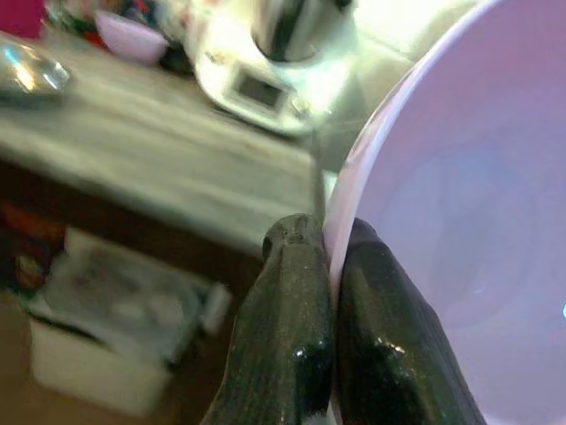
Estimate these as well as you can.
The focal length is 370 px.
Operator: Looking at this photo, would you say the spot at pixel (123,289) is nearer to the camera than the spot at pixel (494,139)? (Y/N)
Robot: N
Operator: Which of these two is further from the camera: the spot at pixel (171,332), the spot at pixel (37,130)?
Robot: Between the spot at pixel (171,332) and the spot at pixel (37,130), the more distant from the lens is the spot at pixel (171,332).
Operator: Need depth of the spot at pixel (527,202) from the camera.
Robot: By my estimate, the spot at pixel (527,202) is 13.1 centimetres from the camera.
